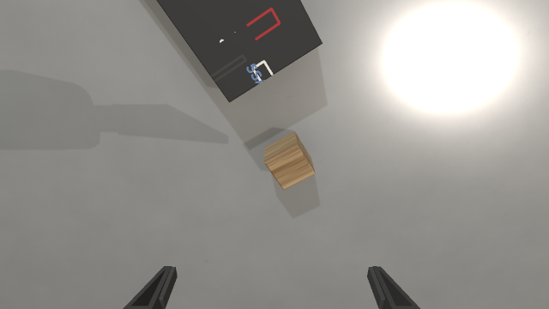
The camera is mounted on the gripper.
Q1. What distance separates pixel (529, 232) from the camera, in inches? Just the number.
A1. 11.1

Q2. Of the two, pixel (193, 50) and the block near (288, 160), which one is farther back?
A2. block near (288, 160)

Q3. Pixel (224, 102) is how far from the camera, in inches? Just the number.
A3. 8.8

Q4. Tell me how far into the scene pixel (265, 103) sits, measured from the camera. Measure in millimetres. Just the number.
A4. 223

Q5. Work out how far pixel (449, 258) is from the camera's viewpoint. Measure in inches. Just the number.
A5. 11.7

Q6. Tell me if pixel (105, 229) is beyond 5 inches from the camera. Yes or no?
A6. Yes

